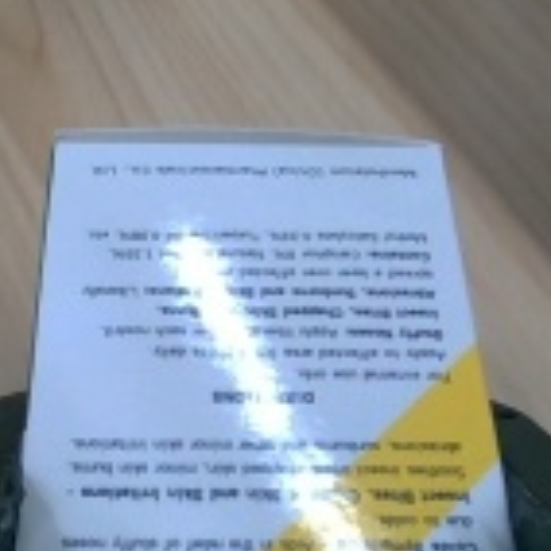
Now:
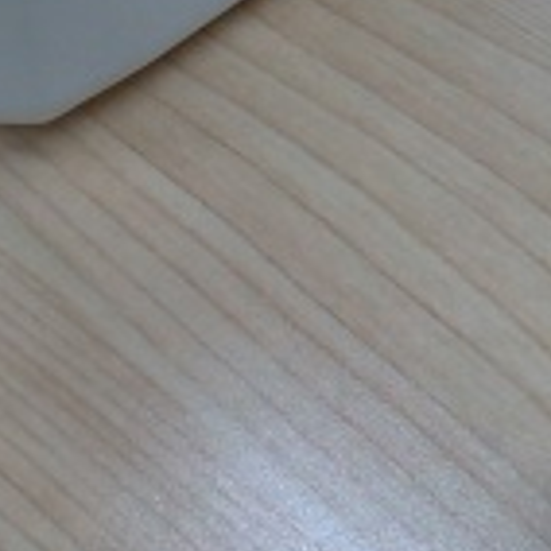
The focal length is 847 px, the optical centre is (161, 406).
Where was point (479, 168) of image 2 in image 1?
out of view
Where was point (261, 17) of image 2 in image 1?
out of view
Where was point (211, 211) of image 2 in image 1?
out of view
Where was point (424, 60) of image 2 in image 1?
out of view
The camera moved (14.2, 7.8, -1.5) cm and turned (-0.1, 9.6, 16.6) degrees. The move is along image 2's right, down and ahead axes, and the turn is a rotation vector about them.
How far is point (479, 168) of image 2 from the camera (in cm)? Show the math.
In image 1: out of view, so can't triangulate
Depth by eye ≈ 12.5 cm
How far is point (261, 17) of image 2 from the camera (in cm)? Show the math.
In image 1: out of view, so can't triangulate
Depth by eye ≈ 14.1 cm
